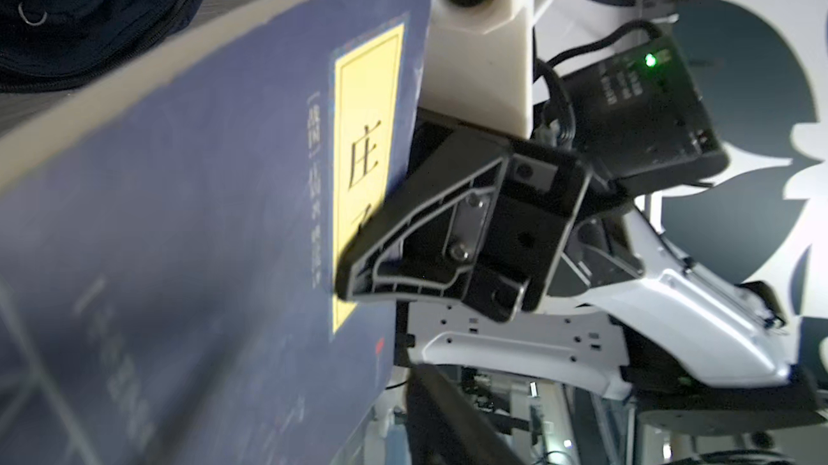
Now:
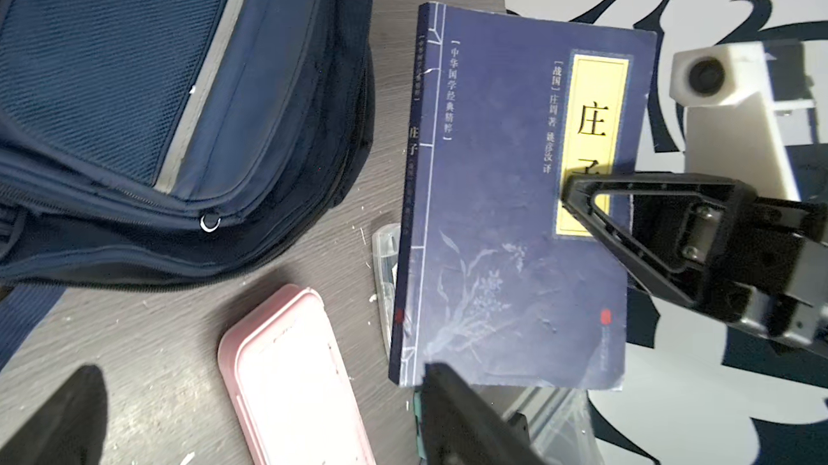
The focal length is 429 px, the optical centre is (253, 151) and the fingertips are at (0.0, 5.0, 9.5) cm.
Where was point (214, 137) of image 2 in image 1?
out of view
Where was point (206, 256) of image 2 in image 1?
[30, 56]
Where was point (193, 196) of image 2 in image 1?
out of view
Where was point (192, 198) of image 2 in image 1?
out of view
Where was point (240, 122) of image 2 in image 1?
out of view
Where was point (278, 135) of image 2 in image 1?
out of view
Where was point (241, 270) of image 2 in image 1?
[77, 79]
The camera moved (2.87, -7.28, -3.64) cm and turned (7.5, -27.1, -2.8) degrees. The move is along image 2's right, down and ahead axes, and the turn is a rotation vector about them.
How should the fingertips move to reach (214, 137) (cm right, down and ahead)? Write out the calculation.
Match in image 1: out of view, so can't triangulate
Depth by eye ≈ 24.8 cm
Right of the camera = (x - centre x) · depth / focal length = (214 - 253) · 24.8 / 429 = -2.3 cm
Down from the camera = (y - centre y) · depth / focal length = (137 - 151) · 24.8 / 429 = -0.8 cm
From the fingertips = (right, down, depth) - fingertips = (-2.3, -0.8, 24.8) - (0.0, 5.0, 9.5) = (-2.3, -5.8, 15.3) cm
Between the fingers? no
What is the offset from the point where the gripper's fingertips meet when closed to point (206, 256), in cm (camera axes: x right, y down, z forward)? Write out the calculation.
Match in image 1: (30, 56)
Lens distortion: small, but non-square pixels can throw off triangulation
Depth by eye ≈ 25.4 cm
Right of the camera ≈ -2.8 cm
Down from the camera ≈ 5.8 cm
From the fingertips = (right, down, depth) - fingertips = (-2.8, 5.8, 25.4) - (0.0, 5.0, 9.5) = (-2.8, 0.8, 15.9) cm
Between the fingers? no
